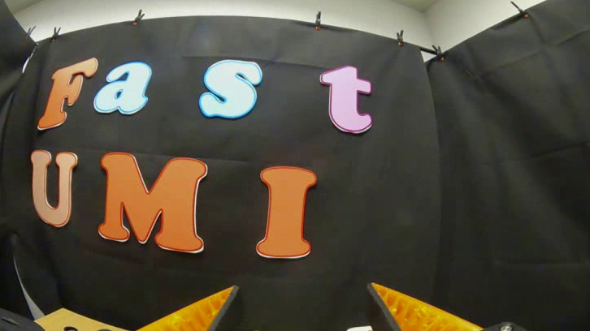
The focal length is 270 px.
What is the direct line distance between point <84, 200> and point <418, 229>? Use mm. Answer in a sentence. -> From point <84, 200> to point <418, 229> it is 1193 millimeters.
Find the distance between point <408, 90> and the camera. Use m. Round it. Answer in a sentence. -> The distance from the camera to point <408, 90> is 1.02 meters.
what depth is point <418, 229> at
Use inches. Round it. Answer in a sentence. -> The distance from the camera to point <418, 229> is 34 inches.
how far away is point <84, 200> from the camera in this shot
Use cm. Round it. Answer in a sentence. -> Point <84, 200> sits 66 centimeters from the camera.
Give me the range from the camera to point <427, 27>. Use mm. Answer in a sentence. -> From the lens, point <427, 27> is about 2568 millimeters away.
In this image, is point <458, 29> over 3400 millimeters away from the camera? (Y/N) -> N
